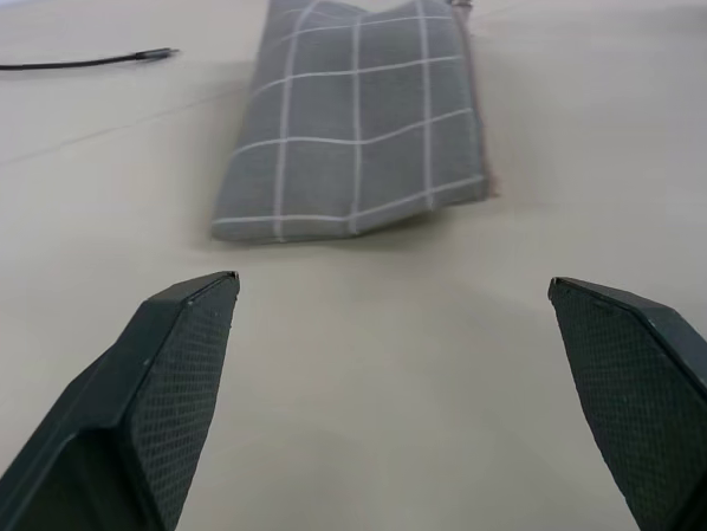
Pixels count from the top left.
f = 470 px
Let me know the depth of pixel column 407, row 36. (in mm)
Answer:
239 millimetres.
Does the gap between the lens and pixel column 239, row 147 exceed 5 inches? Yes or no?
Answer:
Yes.
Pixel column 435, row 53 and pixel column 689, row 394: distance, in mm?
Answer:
207 millimetres.
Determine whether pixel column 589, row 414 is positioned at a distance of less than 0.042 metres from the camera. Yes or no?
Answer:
No.
